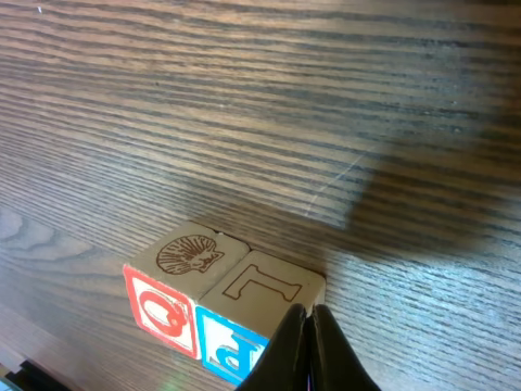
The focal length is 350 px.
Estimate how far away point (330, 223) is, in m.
0.106
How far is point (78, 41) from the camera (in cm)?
12.2
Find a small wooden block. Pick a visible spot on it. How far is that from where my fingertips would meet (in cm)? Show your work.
Where the fingertips would meet: pixel (306, 323), depth ≈ 9.5 cm
Small wooden block: pixel (178, 267), depth ≈ 11.2 cm
Forward = object depth - fingertip depth = 11.2 - 9.5 = 1.7 cm
Right of the fingertips ≈ -4.1 cm
Down from the fingertips ≈ -1.1 cm
Distance = sqrt(forward^2 + right^2 + down^2) = sqrt(1.7^2 + (-4.1)^2 + (-1.1)^2) = 4.6 cm
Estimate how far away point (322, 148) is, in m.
0.096
